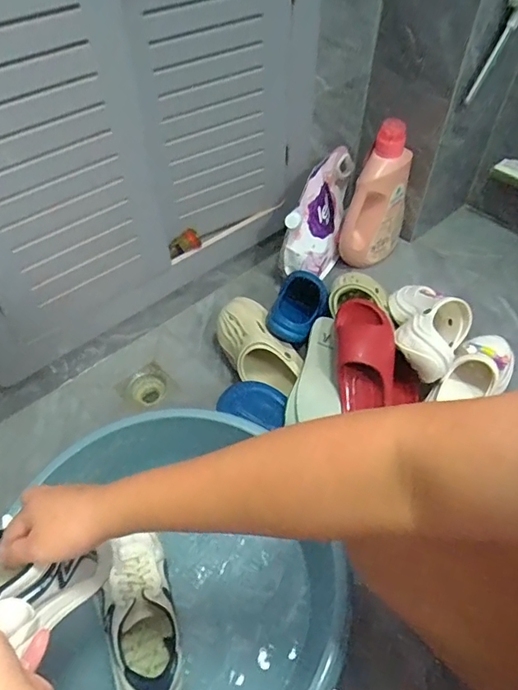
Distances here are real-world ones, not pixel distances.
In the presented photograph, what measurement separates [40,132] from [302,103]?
48.9 centimetres

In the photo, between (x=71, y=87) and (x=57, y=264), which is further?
(x=57, y=264)

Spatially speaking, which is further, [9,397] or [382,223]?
[382,223]

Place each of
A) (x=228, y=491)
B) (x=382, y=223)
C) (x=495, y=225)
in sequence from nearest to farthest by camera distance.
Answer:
(x=228, y=491) → (x=382, y=223) → (x=495, y=225)

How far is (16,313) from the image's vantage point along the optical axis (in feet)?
2.69

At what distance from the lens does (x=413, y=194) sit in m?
1.23

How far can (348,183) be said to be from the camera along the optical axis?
3.838 feet

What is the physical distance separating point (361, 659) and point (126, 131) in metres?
0.86

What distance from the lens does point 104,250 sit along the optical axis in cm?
89.9

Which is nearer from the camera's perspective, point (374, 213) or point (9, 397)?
point (9, 397)

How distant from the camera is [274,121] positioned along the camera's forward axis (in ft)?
3.10

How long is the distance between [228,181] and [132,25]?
1.452 ft

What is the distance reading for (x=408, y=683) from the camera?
65.4cm

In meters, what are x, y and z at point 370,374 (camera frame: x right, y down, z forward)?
(0.195, 0.051, 0.848)

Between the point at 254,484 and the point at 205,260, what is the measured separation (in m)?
0.87

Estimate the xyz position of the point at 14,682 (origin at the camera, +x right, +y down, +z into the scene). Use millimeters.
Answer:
(-144, 199, 285)

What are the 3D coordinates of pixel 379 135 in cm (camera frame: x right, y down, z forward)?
(25.1, -43.7, 100.9)

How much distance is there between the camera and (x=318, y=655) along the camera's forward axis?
2.191ft

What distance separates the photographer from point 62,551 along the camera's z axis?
0.38m

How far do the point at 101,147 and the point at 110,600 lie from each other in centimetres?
66.7

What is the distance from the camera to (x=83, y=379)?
40.08 inches

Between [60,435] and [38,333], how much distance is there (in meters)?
0.20

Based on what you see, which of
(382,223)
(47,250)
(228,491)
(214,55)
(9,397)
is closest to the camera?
(228,491)
